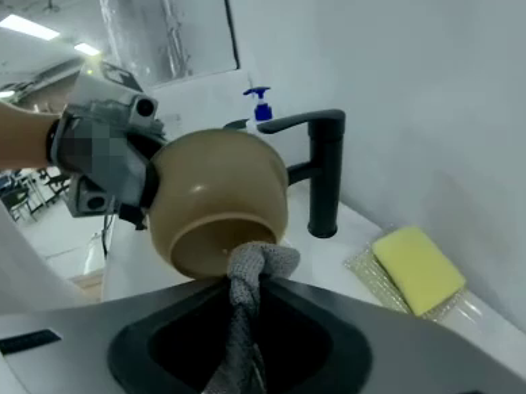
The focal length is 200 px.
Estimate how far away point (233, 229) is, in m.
0.102
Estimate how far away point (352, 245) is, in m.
0.264
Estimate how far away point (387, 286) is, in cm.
18.7
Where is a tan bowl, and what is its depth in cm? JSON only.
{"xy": [222, 192], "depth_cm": 9.9}
